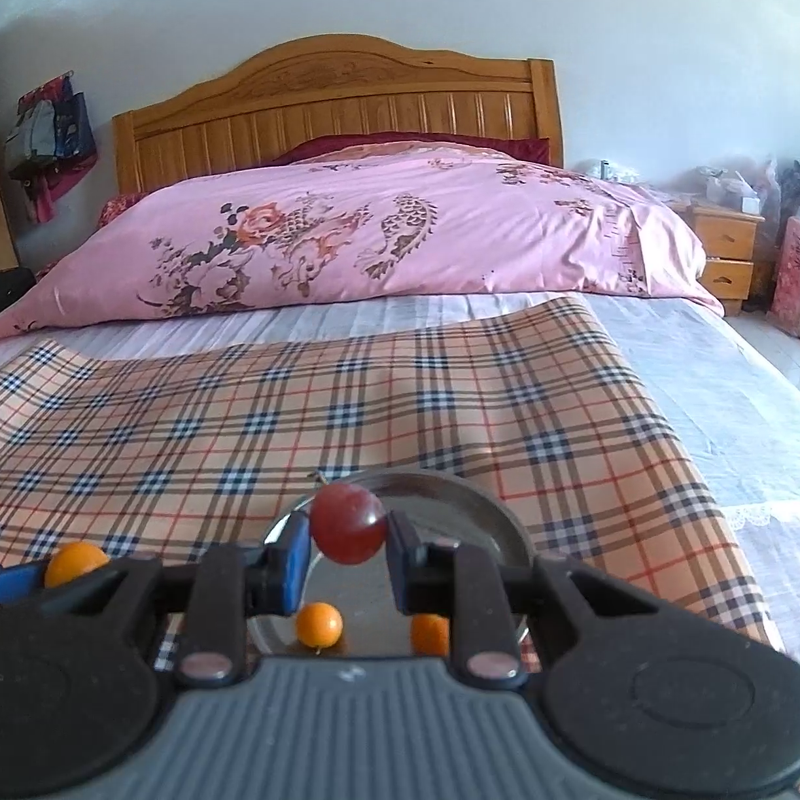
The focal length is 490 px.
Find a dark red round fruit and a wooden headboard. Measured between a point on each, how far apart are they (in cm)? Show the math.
Dark red round fruit: pixel (348, 517), depth ≈ 13.6 cm
Wooden headboard: pixel (312, 86), depth ≈ 169.6 cm
Gap in the image plane ≈ 137.2 cm
Depth gap = 169.6 - 13.6 = 156.0 cm
Total distance = √(gap in the image plane² + depth gap²) = √(137.2² + 156.0²) = 207.7 cm
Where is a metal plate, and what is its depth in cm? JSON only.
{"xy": [443, 505], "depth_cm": 39.2}
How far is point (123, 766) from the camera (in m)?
0.037
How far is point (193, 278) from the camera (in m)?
0.886
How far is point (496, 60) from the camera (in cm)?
155.4
